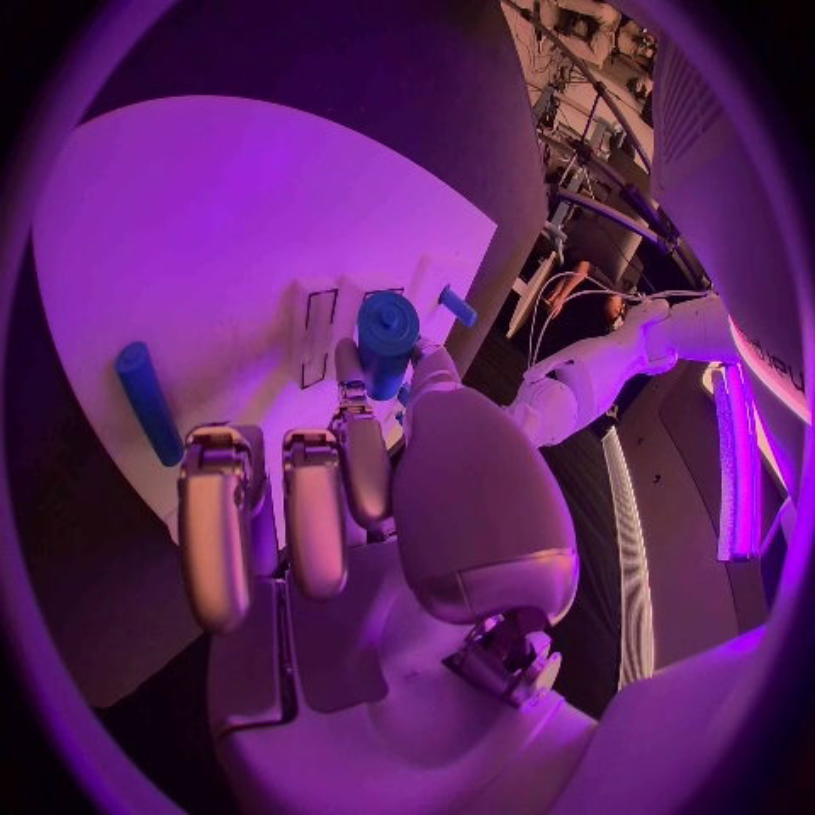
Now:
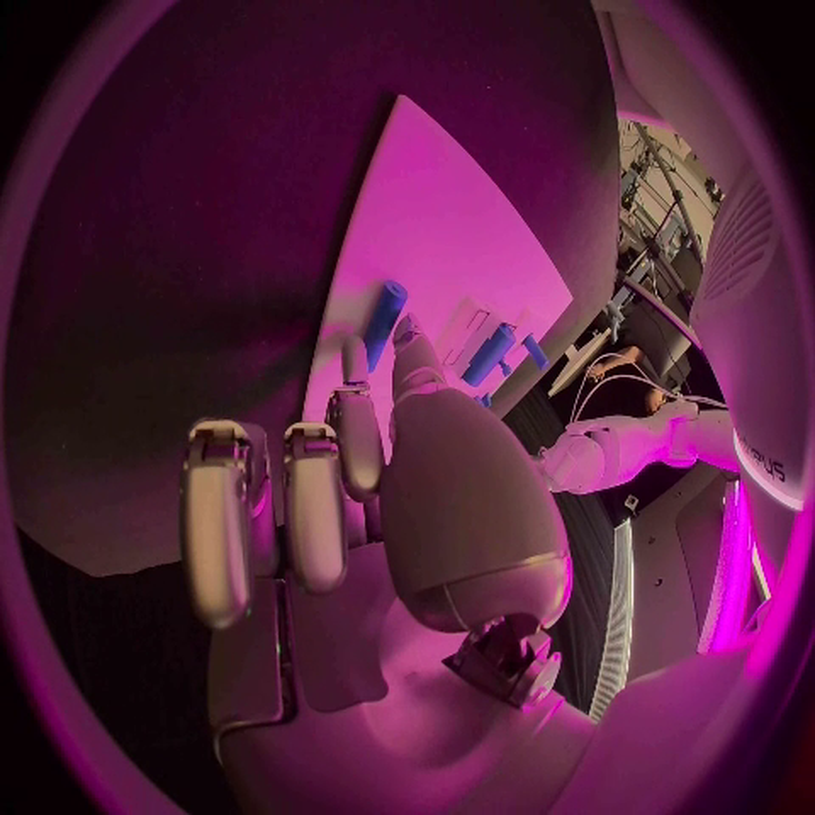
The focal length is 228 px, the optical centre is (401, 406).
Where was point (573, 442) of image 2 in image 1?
[534, 390]
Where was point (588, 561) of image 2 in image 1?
[583, 482]
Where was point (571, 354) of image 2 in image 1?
[520, 288]
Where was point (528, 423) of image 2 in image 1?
[495, 372]
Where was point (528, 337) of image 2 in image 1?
[445, 289]
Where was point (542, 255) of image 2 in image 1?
[417, 171]
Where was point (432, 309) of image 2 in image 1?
[238, 329]
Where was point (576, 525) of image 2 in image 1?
[563, 452]
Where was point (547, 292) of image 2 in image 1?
[453, 224]
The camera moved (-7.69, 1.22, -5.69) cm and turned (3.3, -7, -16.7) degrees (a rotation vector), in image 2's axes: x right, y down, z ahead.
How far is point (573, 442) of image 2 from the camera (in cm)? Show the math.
Same point in image 1: (534, 390)
Lens distortion: too large to triangulate
Depth by eye: about 34.8 cm
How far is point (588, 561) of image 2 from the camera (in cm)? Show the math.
Same point in image 1: (583, 482)
Lens distortion: too large to triangulate
Depth by eye: about 150.7 cm
